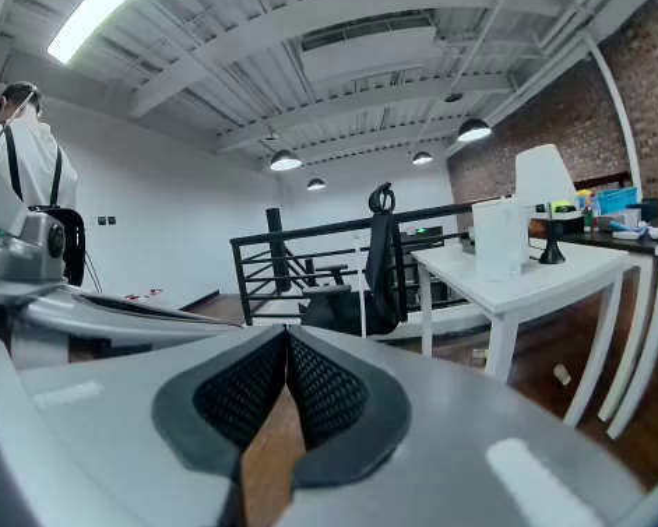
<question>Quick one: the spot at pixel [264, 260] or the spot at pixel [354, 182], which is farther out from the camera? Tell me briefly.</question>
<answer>The farther one is the spot at pixel [354, 182].</answer>
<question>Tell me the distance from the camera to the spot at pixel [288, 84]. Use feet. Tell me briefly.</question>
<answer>That's 7.5 ft.</answer>
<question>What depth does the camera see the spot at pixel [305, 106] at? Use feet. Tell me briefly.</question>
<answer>Its depth is about 9.5 ft.</answer>
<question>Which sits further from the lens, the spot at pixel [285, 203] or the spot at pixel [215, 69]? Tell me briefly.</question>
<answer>It's the spot at pixel [285, 203].</answer>
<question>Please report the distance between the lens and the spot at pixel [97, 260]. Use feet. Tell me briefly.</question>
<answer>That's 4.6 ft.</answer>
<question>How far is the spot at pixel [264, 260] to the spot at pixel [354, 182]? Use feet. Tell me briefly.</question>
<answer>Roughly 14.9 ft.</answer>
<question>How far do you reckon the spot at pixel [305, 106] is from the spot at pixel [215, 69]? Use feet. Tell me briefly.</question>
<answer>It comes to 6.2 ft.</answer>
